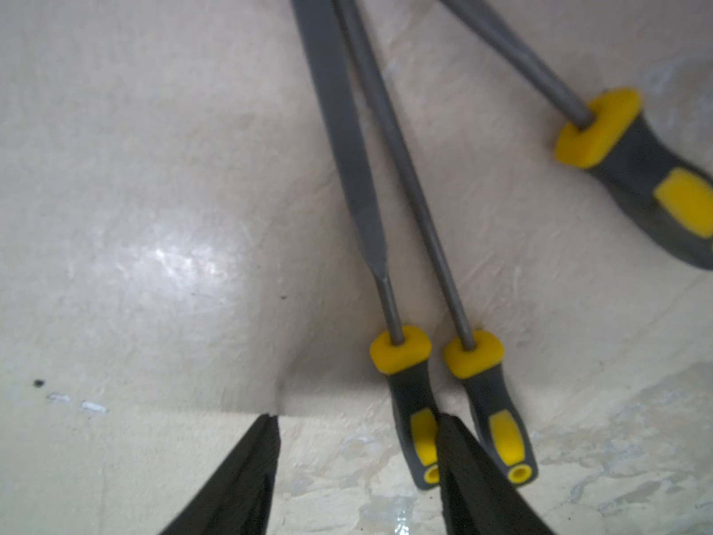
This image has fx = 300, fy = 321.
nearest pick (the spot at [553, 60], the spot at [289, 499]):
spot at [553, 60]
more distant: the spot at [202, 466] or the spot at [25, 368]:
spot at [202, 466]
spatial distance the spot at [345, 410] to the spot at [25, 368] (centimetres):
9.7
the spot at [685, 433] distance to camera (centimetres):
13.2
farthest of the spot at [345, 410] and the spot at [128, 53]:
spot at [345, 410]
